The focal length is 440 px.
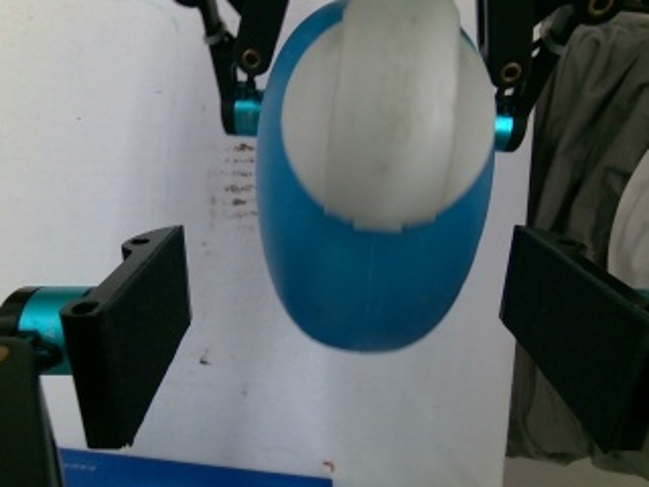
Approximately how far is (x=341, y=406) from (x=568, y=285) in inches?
12.13

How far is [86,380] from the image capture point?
2.78 inches

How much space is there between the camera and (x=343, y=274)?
98 millimetres

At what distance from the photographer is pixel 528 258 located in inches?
4.12

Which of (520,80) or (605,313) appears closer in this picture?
(605,313)

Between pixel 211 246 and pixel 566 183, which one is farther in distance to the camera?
pixel 566 183

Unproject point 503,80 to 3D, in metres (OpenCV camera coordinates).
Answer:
(0.049, -0.045, 0.122)

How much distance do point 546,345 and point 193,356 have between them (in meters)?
0.317

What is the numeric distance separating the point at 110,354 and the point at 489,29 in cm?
11.5

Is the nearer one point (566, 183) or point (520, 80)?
point (520, 80)

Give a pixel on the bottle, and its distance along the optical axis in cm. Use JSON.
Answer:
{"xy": [376, 274], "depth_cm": 9.7}

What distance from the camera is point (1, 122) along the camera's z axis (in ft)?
1.170

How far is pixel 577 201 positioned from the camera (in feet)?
1.290

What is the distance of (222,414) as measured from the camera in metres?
0.362

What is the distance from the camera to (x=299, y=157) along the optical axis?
0.086 m

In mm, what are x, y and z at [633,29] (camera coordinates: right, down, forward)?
(293, -203, 426)

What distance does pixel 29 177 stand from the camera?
357 mm

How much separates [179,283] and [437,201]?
66 mm
